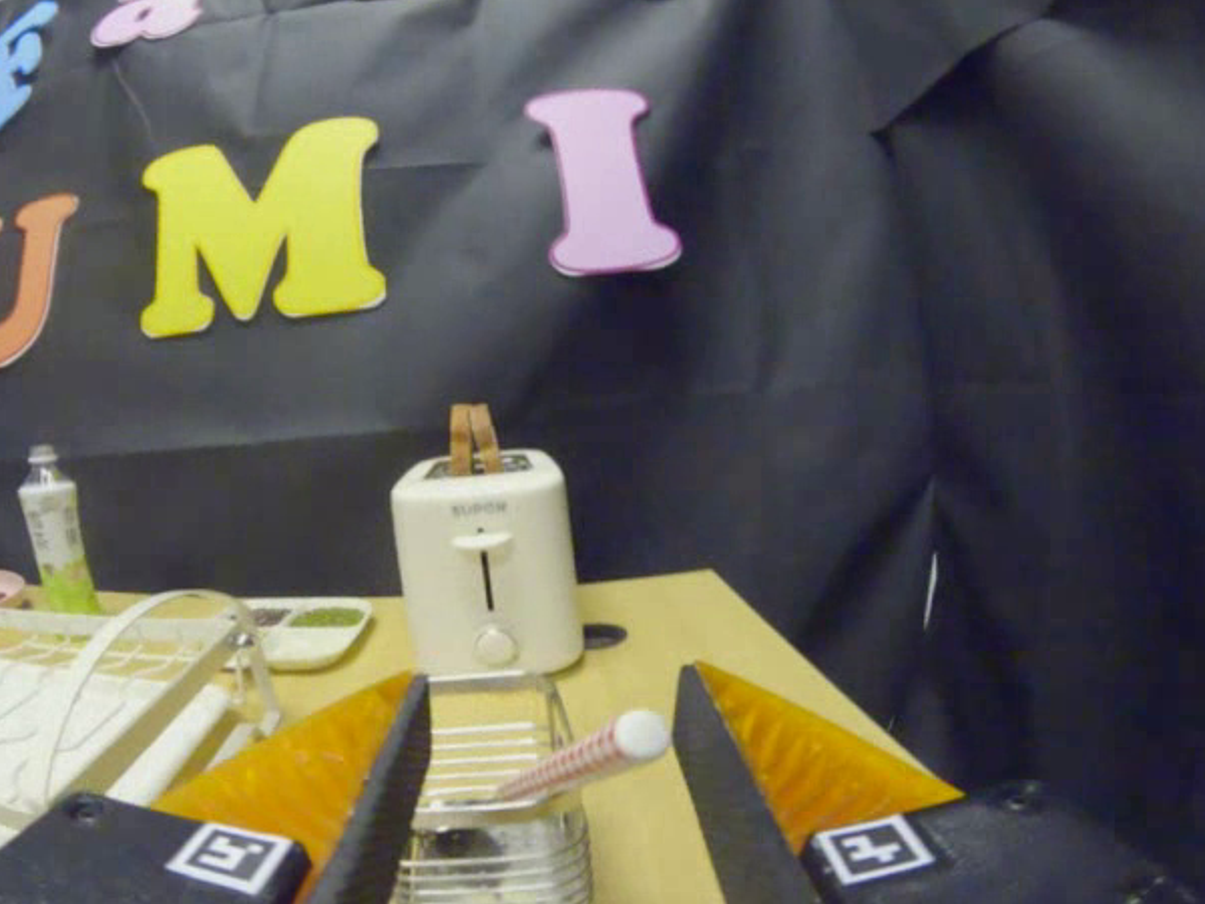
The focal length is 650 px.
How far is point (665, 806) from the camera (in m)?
0.251
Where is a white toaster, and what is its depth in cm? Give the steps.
Pixel: (478, 523)
Opposite edges: (401, 575), (570, 556)
Span in the image = sqrt((570 - 401)^2 + (575 - 556)^2) = 170 px
Real span ≈ 11.1 cm
Distance = focal length * real span / span in the image = 650 * 11.1 / 170 = 42.4 cm
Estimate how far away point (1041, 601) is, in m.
0.545
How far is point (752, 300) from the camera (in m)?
0.778
